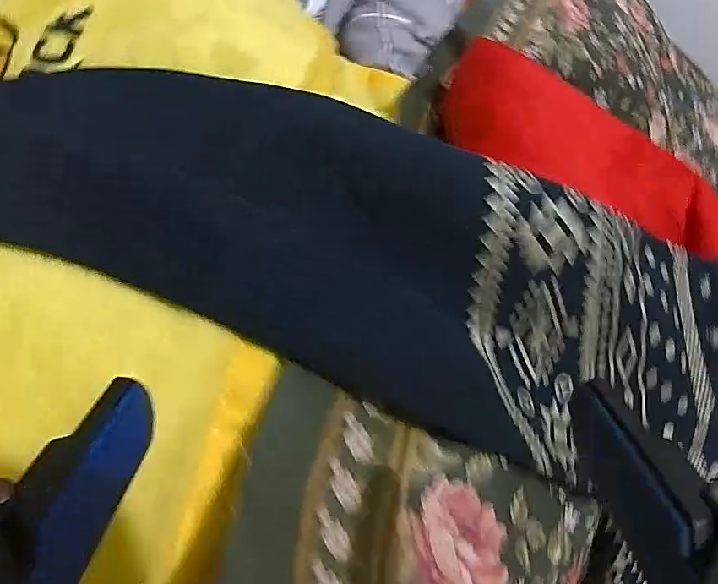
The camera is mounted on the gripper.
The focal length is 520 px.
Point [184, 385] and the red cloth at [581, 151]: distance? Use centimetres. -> 25.1
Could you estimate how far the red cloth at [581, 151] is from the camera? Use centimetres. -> 27.4
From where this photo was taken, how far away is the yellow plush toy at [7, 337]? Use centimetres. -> 10.9
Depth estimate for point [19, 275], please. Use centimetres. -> 11.9
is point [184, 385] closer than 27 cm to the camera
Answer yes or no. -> Yes
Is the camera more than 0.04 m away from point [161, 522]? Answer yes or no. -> Yes
